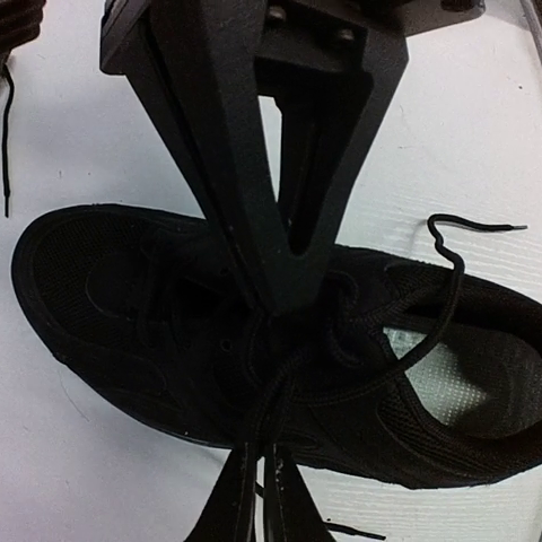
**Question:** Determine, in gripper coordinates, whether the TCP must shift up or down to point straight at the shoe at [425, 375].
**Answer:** down

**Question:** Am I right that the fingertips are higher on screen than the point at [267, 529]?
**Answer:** yes

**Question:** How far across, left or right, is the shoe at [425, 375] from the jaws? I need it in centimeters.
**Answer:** right: 6.9

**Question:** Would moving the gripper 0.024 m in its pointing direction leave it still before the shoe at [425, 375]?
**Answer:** yes

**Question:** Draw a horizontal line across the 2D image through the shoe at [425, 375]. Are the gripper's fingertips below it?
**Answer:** yes

